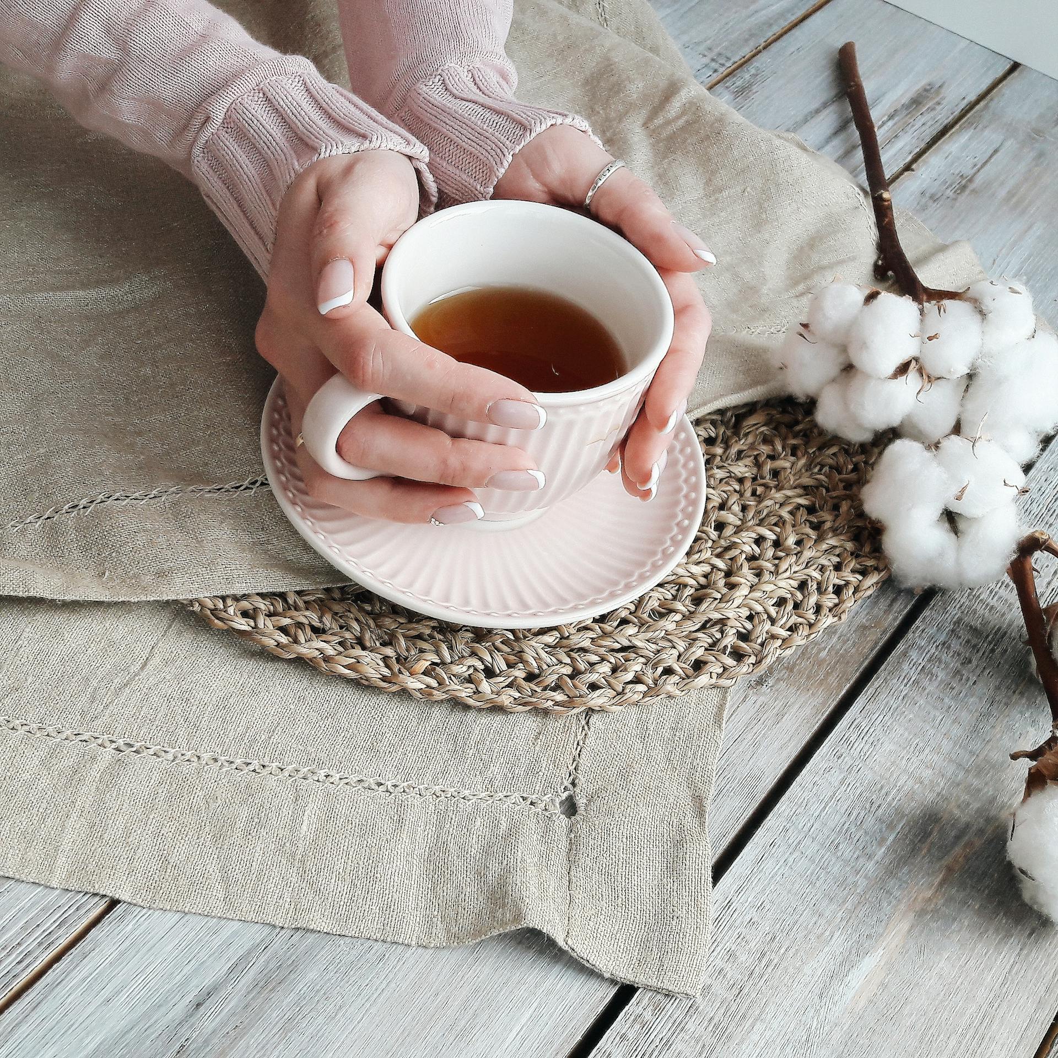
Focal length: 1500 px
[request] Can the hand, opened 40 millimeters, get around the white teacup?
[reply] no
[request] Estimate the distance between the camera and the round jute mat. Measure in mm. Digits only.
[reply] 543
